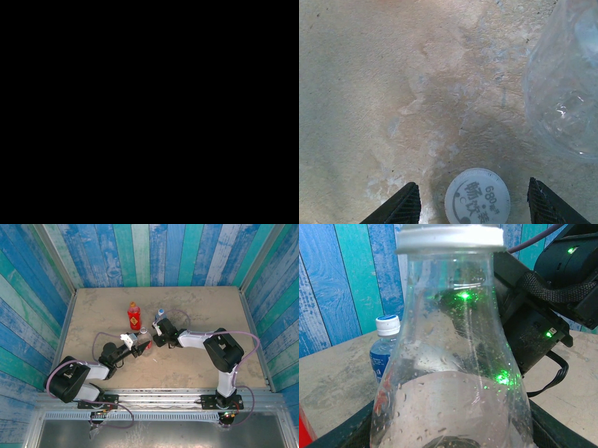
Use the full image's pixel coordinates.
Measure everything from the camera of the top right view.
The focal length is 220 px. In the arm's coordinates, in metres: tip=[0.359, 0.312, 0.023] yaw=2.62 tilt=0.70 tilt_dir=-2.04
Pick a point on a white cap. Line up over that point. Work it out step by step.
White cap: pixel (477, 203)
Going straight down, the gripper lands at: (474, 193)
Error right in the picture ≈ 0.001 m
Error up in the picture ≈ -0.004 m
Picture right, in the arm's axes = (cos(yaw), sin(yaw)) = (cos(2.62), sin(2.62)) = (-0.867, 0.498)
Picture up, in the arm's axes = (-sin(yaw), cos(yaw)) = (-0.498, -0.867)
Move = error right · picture right + error up · picture up = 0.001 · (-0.867, 0.498) + (-0.004) · (-0.498, -0.867) = (0.001, 0.004) m
Target = tip + move = (0.359, 0.312) + (0.001, 0.004) = (0.360, 0.316) m
Length of the move = √(0.001² + 0.004²) = 0.004 m
Lined up already (within 0.02 m)? 0.004 < 0.02, so yes
